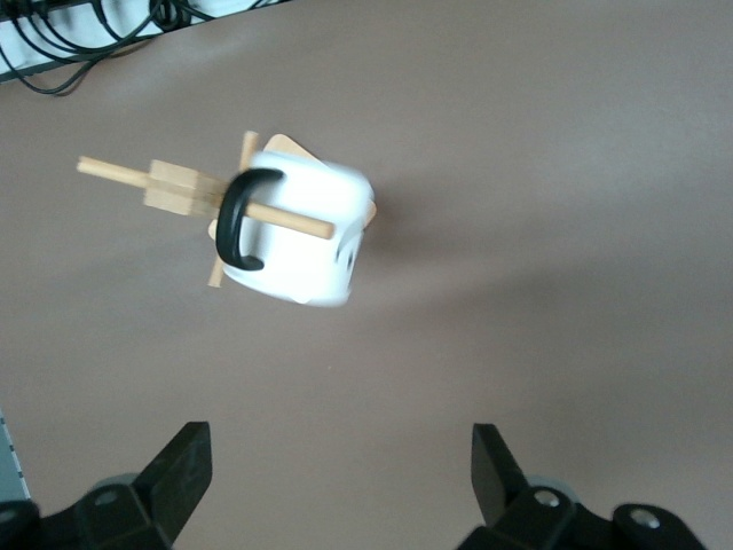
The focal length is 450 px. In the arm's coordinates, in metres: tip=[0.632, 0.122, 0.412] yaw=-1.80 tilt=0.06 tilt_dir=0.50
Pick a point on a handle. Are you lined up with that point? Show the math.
Handle: pixel (243, 186)
Spot straight below the gripper: (375, 312)
Gap right in the picture: about -0.064 m
Gap up in the picture: about 0.113 m
Picture right, in the arm's axes = (cos(yaw), sin(yaw)) = (cos(-1.80), sin(-1.80)) = (-0.227, -0.974)
Picture up, in the arm's axes = (-sin(yaw), cos(yaw)) = (0.974, -0.227)
Move = gap right * picture right + gap up * picture up = -0.064 * (-0.227, -0.974) + 0.113 * (0.974, -0.227) = (0.125, 0.037) m
Target = tip + move = (0.632, 0.122) + (0.125, 0.037) = (0.757, 0.159) m
Length of the move = sqrt(0.125^2 + 0.037^2) = 0.130 m
Lined up (within 0.02 m)? 0.130 >= 0.02, so no
